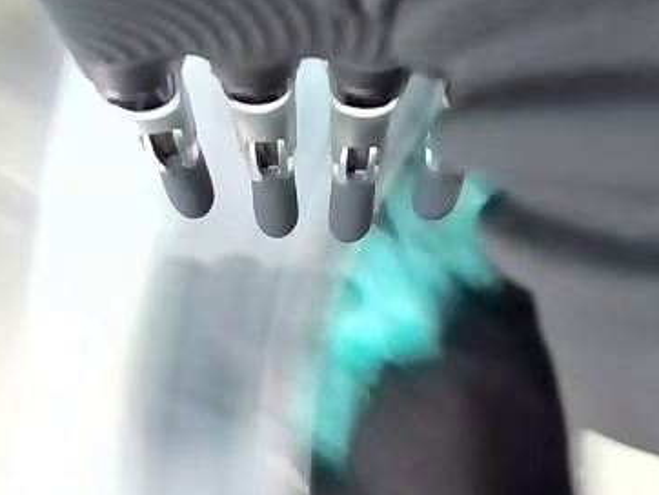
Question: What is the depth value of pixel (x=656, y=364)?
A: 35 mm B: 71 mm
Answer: B: 71 mm

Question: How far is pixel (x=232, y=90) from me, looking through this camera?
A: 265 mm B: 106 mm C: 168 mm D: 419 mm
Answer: B: 106 mm

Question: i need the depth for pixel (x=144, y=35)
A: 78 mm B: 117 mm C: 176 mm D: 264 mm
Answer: A: 78 mm

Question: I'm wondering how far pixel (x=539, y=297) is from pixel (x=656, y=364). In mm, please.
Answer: 17 mm.

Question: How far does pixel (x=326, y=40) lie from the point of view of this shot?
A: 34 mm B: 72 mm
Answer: B: 72 mm

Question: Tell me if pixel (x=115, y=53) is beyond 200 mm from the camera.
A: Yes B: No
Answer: B: No

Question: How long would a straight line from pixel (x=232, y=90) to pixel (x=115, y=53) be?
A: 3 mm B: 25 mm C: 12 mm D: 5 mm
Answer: B: 25 mm

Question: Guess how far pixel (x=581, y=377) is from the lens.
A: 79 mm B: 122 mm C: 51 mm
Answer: A: 79 mm

